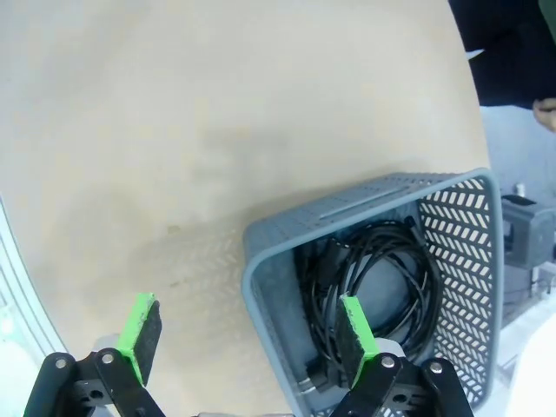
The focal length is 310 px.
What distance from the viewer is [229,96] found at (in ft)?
0.948

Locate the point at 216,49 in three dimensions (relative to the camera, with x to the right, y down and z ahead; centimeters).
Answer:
(-6.0, -16.5, 27.7)

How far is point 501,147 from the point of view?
4.372 ft

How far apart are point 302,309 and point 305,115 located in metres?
0.207

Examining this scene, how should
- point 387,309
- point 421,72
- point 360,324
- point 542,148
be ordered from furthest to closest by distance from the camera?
point 542,148 > point 387,309 > point 421,72 > point 360,324

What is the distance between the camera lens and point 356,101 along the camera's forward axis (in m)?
0.312

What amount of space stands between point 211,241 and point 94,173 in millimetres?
139

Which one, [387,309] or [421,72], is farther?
[387,309]

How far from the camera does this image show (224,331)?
33.2 cm

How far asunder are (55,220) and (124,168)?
0.099 meters

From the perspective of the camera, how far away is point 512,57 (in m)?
0.484

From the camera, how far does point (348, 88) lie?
1.011 ft

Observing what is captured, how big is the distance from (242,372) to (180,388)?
82 millimetres

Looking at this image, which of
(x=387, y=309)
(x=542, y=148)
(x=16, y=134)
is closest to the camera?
(x=16, y=134)

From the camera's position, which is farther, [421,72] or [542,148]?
[542,148]

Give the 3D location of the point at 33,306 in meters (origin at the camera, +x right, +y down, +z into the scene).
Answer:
(-0.290, 0.106, 0.286)

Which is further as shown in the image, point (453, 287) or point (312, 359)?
point (312, 359)

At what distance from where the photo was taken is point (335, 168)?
32.2 centimetres

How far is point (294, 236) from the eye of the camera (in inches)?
7.87

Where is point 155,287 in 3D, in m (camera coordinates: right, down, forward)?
(-0.128, 0.074, 0.309)

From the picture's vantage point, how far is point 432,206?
316mm

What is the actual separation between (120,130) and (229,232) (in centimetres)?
15.0

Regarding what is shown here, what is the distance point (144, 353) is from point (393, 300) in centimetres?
32.4
